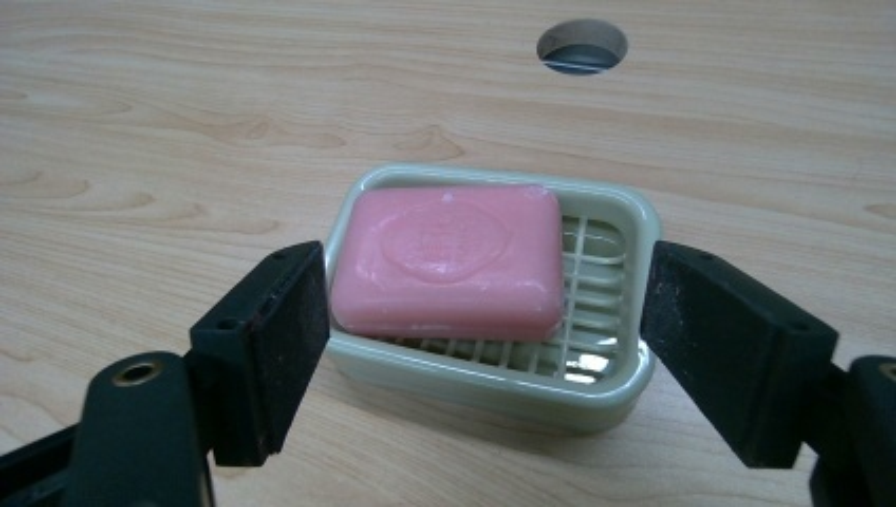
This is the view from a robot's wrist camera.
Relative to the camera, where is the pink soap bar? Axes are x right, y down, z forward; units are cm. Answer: (0.2, 0.1, 15.2)
